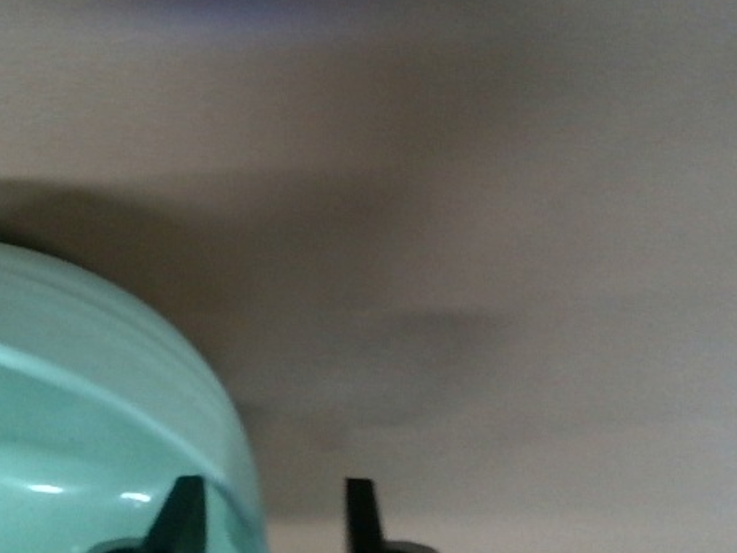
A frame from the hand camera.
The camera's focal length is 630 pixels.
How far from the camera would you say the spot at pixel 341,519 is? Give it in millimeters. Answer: 216 millimeters
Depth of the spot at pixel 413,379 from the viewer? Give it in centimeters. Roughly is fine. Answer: 18 centimeters
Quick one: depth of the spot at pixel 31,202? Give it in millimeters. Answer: 137 millimeters
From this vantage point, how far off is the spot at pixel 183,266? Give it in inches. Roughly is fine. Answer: 6 inches
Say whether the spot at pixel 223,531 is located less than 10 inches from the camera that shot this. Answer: yes
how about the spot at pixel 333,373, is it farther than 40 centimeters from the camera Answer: no
